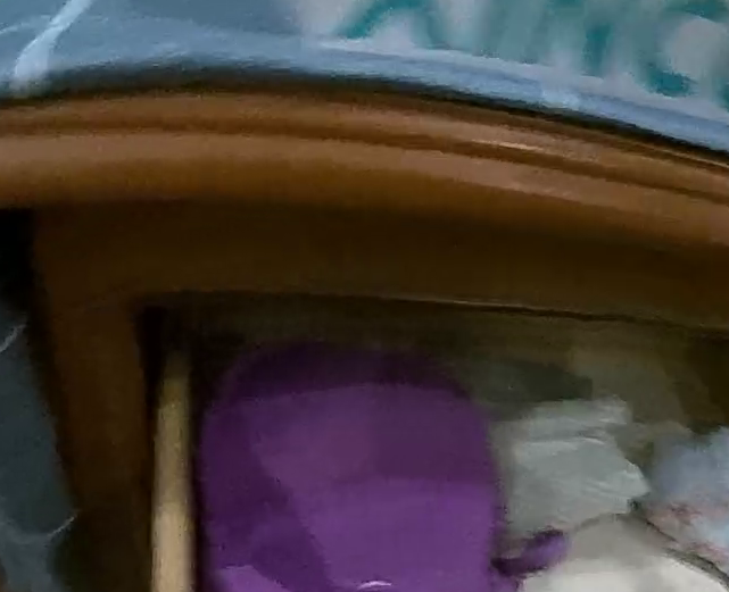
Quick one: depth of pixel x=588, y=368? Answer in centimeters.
42.9
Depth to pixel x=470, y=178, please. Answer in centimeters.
17.0
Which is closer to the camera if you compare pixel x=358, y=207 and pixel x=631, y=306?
pixel x=358, y=207
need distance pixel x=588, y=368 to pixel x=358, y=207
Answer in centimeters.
30.3
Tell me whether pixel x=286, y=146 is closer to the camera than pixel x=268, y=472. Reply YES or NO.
YES
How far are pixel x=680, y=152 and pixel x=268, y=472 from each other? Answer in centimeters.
18.2
